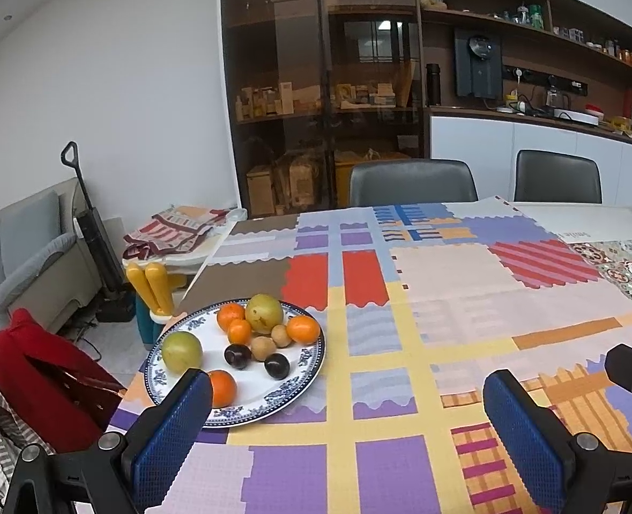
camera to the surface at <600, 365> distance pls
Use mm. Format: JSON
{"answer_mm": 260}

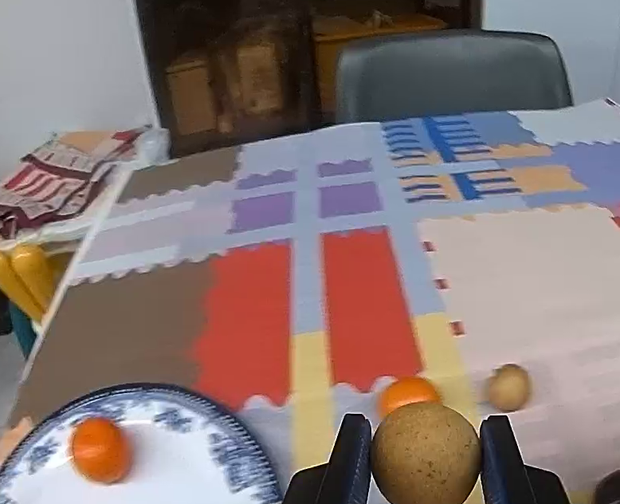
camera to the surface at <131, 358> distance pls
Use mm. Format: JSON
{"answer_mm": 353}

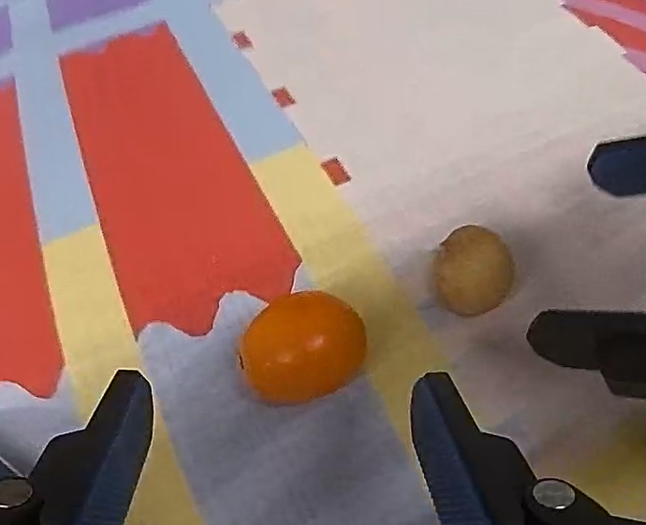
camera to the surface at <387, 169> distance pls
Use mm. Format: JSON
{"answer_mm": 217}

